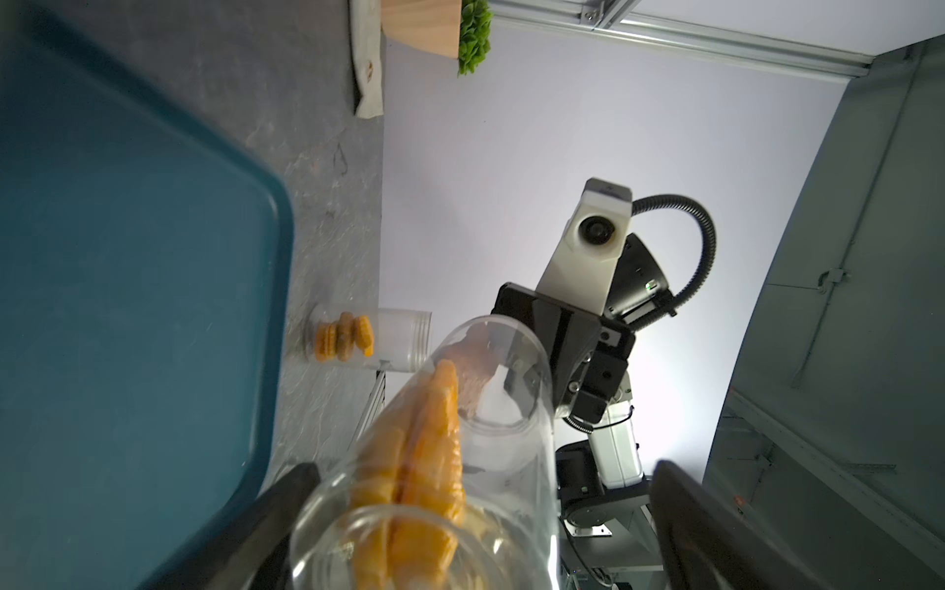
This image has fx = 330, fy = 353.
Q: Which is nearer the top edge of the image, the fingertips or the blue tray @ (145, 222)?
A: The blue tray @ (145, 222)
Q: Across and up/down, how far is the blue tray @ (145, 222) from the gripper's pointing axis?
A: Left by 5.6 in and up by 1.9 in
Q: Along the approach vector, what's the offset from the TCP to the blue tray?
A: 3.1 in
